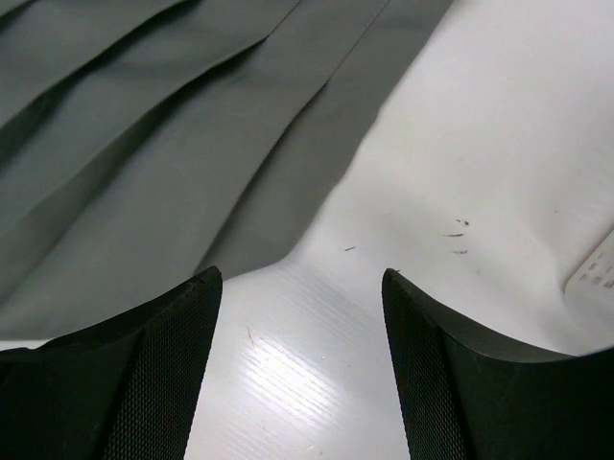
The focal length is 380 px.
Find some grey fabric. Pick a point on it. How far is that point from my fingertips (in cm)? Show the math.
Where the fingertips would meet: pixel (300, 275), depth ~ 14.9 cm
Grey fabric: pixel (62, 165), depth ~ 23.4 cm
Forward = object depth - fingertip depth = 23.4 - 14.9 = 8.5 cm
Right of the fingertips ~ -15.3 cm
Down from the fingertips ~ -5.8 cm
Distance = sqrt(forward**2 + right**2 + down**2) = sqrt(8.5**2 + (-15.3)**2 + (-5.8)**2) = 18.4 cm
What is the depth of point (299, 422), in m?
0.296
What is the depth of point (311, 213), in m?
0.267
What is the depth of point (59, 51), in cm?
22.5
